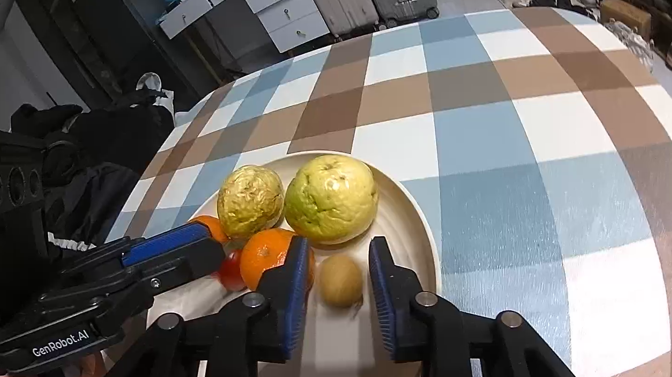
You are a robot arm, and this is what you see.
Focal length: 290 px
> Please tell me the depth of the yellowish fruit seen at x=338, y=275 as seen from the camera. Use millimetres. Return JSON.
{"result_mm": 130}
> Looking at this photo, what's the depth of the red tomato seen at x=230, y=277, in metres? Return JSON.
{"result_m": 0.160}
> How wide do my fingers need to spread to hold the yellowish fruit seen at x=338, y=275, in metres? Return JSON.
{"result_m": 0.022}
